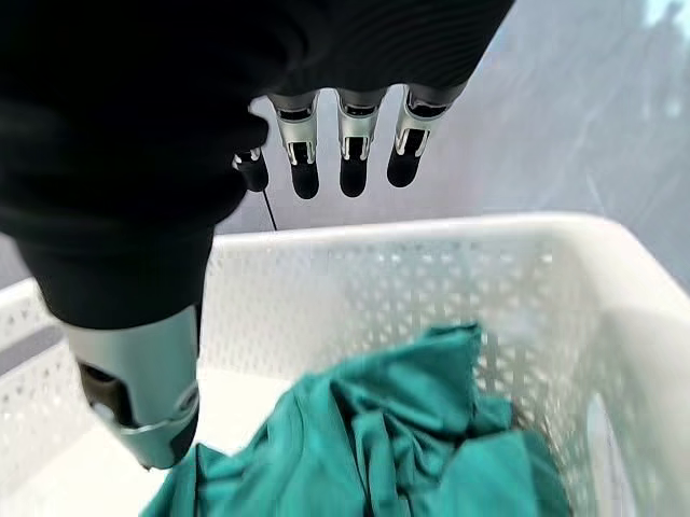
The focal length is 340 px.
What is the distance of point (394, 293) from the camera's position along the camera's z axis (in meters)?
0.249

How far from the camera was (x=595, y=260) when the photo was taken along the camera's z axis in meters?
0.165

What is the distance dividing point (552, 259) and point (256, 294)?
8.85 inches

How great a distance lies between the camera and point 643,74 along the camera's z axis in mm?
336

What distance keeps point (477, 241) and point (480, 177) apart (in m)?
0.265

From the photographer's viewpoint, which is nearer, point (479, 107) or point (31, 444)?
point (31, 444)

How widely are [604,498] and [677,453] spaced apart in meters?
0.061

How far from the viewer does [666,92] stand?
1.088ft

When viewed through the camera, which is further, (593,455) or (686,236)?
(686,236)

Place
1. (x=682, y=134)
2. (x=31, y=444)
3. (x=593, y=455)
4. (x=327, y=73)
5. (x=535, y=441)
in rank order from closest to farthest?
(x=327, y=73) → (x=593, y=455) → (x=535, y=441) → (x=31, y=444) → (x=682, y=134)

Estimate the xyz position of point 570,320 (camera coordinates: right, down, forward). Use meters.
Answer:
(0.128, 0.024, 0.181)

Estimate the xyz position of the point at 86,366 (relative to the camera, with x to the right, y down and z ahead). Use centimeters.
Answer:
(-4.8, 1.8, 6.8)

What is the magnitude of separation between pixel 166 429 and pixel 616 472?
0.153 m

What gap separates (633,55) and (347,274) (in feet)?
1.214

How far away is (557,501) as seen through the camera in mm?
152

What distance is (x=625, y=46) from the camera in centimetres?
33.5

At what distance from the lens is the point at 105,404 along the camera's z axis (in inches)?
2.86

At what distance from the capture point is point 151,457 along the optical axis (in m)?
0.086

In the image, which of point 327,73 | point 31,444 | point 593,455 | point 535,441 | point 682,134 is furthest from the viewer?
point 682,134

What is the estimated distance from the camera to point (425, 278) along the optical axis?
0.770 ft

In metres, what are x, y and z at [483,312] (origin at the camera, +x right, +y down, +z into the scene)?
(0.102, 0.025, 0.225)

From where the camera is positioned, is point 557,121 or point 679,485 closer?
point 679,485

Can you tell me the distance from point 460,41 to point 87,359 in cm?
9.8
